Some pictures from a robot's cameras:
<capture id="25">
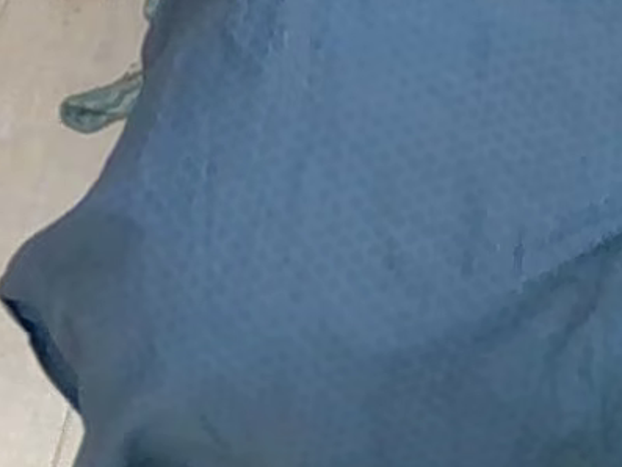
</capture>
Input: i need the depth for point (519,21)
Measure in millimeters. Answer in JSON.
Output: {"answer_mm": 431}
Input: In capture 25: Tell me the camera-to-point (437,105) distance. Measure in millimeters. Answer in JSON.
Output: {"answer_mm": 415}
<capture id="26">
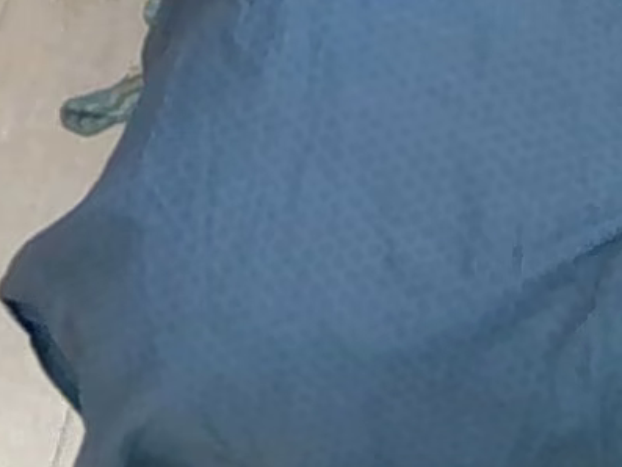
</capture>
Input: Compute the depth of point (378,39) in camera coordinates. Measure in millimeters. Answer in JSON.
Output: {"answer_mm": 425}
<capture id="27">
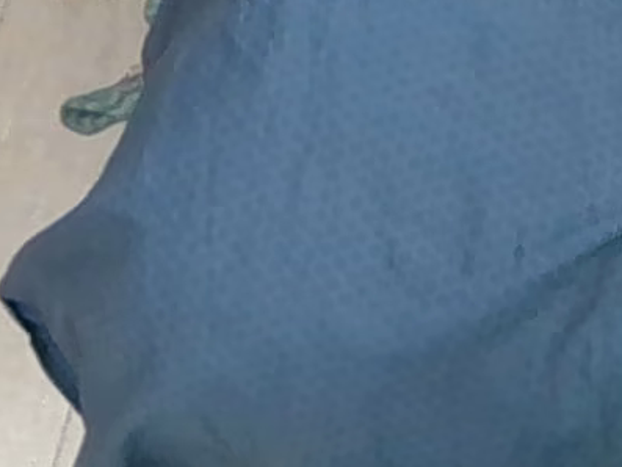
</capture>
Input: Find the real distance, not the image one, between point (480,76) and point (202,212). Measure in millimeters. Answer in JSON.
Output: {"answer_mm": 128}
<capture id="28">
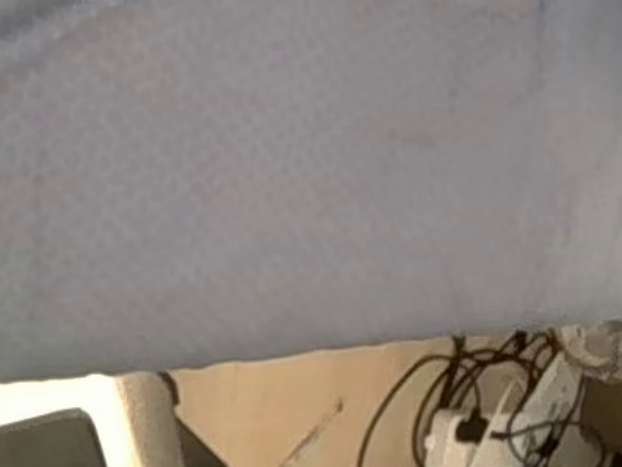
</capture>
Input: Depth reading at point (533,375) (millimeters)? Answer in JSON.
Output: {"answer_mm": 1456}
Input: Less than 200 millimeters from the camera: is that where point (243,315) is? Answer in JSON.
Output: {"answer": false}
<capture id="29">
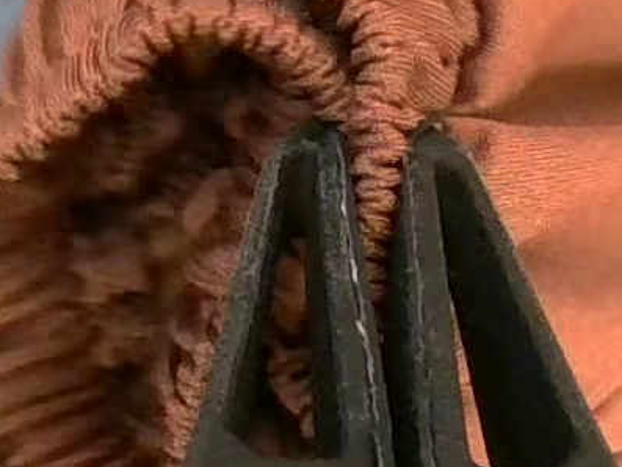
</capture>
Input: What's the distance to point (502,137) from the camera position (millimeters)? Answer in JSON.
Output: {"answer_mm": 147}
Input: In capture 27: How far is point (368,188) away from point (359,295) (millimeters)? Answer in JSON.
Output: {"answer_mm": 42}
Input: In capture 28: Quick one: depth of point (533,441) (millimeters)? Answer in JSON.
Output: {"answer_mm": 1471}
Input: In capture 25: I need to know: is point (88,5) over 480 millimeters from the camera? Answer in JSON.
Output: {"answer": true}
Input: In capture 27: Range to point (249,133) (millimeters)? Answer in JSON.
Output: {"answer_mm": 412}
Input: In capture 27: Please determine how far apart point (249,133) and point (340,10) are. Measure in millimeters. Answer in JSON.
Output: {"answer_mm": 68}
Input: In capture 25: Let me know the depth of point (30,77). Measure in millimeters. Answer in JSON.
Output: {"answer_mm": 1041}
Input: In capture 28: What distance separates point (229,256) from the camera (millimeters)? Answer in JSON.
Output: {"answer_mm": 394}
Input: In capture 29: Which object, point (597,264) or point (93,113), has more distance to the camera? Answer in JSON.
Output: {"answer": "point (597,264)"}
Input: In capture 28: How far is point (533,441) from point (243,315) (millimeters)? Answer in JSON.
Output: {"answer_mm": 1144}
